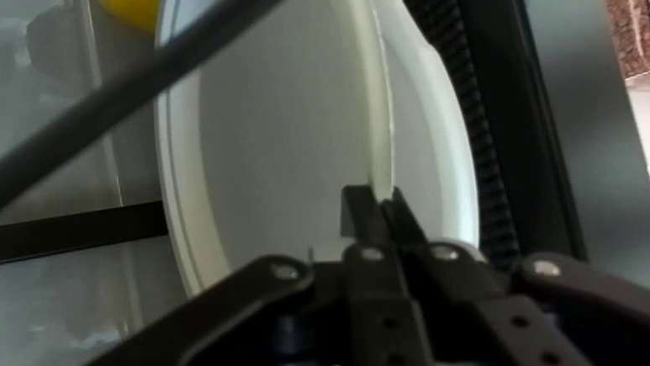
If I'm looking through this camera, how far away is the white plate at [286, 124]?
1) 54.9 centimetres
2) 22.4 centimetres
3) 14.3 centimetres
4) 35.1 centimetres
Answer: 2)
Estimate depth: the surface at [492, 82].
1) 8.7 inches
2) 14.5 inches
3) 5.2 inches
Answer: 1)
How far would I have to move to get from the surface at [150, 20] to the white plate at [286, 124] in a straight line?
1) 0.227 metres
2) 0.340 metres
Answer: 1)
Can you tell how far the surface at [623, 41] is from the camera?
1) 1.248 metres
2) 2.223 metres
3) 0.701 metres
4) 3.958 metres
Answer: 3)
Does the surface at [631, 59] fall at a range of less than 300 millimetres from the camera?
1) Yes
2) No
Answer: 2)
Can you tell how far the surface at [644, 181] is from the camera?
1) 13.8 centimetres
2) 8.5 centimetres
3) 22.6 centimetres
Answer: 3)
